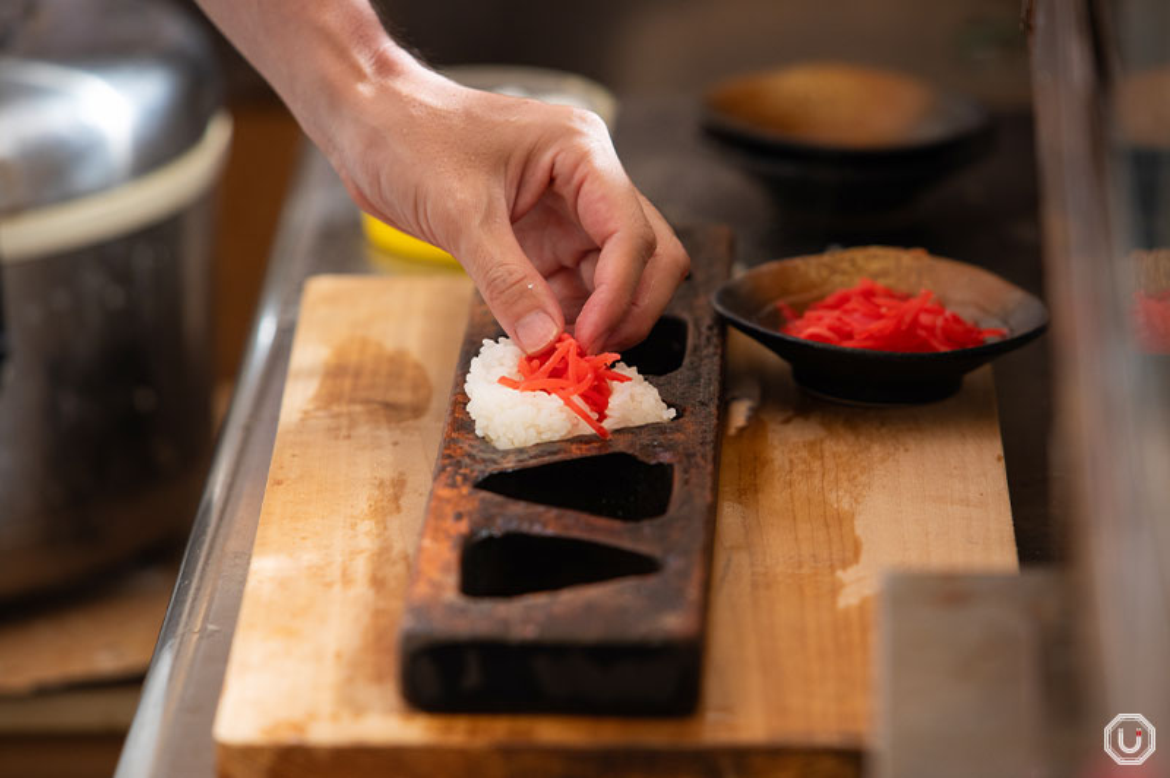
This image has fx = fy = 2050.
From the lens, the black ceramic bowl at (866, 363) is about 72.3 cm away.
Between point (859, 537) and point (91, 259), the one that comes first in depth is point (859, 537).
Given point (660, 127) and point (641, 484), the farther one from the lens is point (660, 127).
